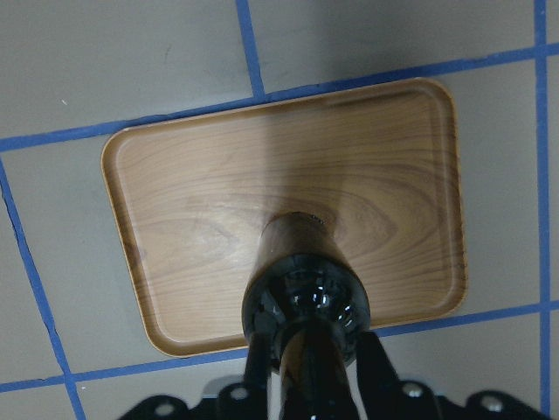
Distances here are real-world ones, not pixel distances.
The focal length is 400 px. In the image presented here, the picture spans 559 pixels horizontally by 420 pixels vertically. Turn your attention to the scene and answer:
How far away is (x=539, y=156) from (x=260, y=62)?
0.859 ft

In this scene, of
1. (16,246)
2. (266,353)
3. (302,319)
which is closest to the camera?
(266,353)

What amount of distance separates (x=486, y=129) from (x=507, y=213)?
3.22 inches

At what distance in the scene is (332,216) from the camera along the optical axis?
14.69 inches

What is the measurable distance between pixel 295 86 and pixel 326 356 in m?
0.254

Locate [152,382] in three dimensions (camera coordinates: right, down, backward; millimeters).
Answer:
(-135, 179, -416)

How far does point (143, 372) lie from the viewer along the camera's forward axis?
0.412 m

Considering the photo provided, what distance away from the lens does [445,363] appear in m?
0.412

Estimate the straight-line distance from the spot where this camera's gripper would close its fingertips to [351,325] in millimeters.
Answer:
37

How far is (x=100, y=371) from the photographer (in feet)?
1.352

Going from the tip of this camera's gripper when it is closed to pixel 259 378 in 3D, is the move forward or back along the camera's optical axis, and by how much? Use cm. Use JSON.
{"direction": "back", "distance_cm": 3.3}

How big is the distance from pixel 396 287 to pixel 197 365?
21.4 centimetres

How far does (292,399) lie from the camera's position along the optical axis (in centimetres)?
12.8

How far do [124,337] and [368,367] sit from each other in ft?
1.084

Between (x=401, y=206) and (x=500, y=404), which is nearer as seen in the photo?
(x=500, y=404)

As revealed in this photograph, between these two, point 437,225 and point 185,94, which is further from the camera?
point 437,225

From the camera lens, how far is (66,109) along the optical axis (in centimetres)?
35.1

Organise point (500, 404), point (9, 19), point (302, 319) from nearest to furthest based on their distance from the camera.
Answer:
point (500, 404) < point (302, 319) < point (9, 19)

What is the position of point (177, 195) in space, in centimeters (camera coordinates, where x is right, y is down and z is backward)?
(-9.6, -1.2, -36.8)

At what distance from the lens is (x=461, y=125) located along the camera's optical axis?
35.6cm

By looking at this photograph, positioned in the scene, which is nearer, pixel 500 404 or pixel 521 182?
pixel 500 404

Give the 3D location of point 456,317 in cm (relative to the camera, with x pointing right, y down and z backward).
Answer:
(17.1, 10.7, -40.0)

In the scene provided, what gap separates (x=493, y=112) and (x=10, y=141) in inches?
16.83

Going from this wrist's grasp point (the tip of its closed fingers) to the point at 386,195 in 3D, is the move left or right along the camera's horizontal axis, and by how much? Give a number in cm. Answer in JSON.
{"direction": "right", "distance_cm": 8.2}

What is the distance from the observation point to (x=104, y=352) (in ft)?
1.335

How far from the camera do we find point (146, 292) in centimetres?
39.0

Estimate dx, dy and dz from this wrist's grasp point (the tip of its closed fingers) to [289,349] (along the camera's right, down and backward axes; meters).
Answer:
(-0.009, -0.002, -0.002)
